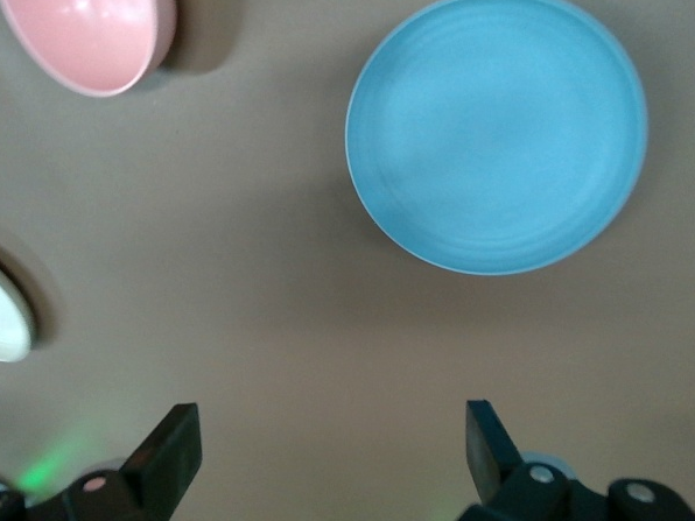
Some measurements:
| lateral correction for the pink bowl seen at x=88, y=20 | left |
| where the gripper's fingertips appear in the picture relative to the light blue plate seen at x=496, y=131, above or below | below |
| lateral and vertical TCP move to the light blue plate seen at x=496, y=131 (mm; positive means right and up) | (109, 122) |
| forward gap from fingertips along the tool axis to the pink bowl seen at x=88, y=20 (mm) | 230 |
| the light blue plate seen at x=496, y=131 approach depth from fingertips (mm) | 179 |
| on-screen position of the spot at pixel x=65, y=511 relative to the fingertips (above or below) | below |
